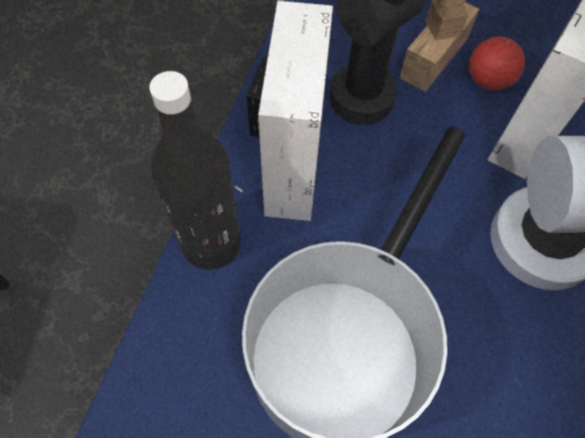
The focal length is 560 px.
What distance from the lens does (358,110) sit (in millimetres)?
772

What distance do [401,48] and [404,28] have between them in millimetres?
44

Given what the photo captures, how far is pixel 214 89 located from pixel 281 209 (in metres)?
1.17

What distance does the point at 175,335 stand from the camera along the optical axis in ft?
2.16

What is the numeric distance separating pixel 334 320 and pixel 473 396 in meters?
0.18

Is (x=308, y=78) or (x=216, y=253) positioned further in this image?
(x=216, y=253)

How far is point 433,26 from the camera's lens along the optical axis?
79.2 cm

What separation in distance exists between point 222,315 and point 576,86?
1.562ft

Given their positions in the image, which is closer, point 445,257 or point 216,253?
point 216,253

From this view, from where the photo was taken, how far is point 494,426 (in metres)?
0.62

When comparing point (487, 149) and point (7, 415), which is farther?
point (7, 415)

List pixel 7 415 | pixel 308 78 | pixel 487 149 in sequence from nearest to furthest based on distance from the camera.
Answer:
pixel 308 78 → pixel 487 149 → pixel 7 415

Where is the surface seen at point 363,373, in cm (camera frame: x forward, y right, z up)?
(63.7, 8.1, -17.7)

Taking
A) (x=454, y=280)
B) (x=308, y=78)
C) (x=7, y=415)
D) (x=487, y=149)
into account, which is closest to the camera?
(x=308, y=78)

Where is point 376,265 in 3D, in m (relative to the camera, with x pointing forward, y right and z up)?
(0.614, 0.092, -0.052)

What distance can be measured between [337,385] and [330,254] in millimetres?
152

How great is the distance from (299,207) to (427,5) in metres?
0.45

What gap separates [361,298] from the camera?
67.8 centimetres

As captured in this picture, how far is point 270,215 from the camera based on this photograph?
2.390 ft

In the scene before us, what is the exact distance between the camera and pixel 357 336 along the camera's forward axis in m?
0.66

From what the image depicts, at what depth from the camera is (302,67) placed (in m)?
0.57

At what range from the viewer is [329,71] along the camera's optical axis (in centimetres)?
84.6

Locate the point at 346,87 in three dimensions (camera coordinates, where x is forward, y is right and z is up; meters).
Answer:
(0.783, 0.076, 0.186)
